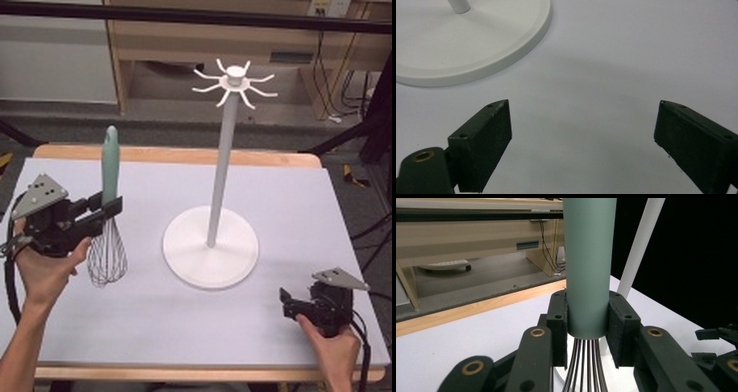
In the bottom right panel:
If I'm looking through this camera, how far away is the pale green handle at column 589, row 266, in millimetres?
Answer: Depth: 82 mm.
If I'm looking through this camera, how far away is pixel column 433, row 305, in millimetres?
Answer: Depth: 1299 mm.
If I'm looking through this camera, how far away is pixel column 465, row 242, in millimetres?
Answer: Depth: 1244 mm.
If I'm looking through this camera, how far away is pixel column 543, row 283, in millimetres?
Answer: Depth: 1754 mm.
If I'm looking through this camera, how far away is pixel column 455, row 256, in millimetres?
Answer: Depth: 1251 mm.
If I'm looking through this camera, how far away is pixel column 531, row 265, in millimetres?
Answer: Depth: 2030 mm.
